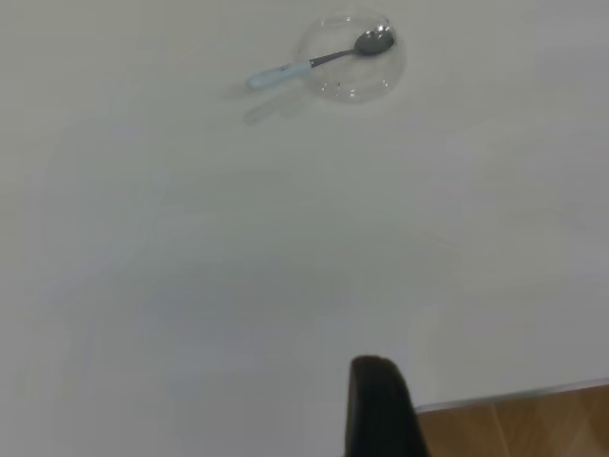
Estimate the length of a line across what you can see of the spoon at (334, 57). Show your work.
Actual size: about 12.7 cm
Opposite edges: (253, 90), (393, 34)
Apparent size = sqrt((393 - 253)^2 + (90 - 34)^2) = 151 px
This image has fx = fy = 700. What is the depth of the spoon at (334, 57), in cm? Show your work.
Distance from the camera = focal length * actual size / apparent size = 700 * 12.7 / 151 = 58.9 cm
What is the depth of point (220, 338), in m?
0.479
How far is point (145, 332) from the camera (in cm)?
48.3
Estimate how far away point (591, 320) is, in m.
0.473
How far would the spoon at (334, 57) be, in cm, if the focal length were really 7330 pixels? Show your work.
Distance from the camera = focal length * actual size / apparent size = 7330 * 12.7 / 151 = 616.5 cm
